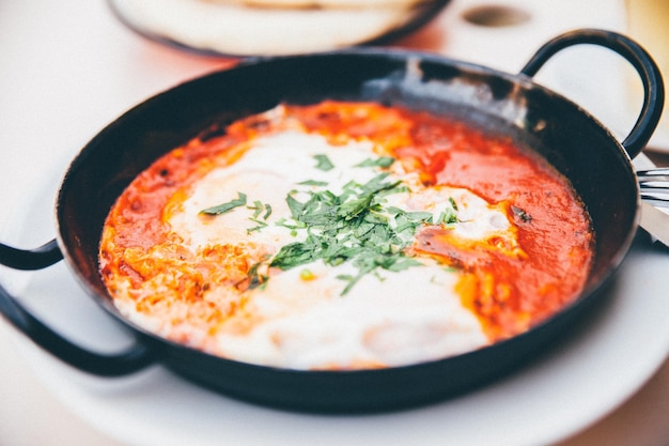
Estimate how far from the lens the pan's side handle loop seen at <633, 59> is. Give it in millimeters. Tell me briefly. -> Around 346 mm.
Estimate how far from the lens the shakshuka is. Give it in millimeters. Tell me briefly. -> Around 343 mm.
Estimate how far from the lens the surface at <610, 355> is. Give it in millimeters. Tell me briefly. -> Around 298 mm.
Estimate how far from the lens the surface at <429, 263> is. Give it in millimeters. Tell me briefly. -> Around 324 mm.
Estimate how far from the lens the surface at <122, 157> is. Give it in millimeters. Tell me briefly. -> Around 379 mm.
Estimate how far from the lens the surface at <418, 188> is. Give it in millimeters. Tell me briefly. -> Around 370 mm.
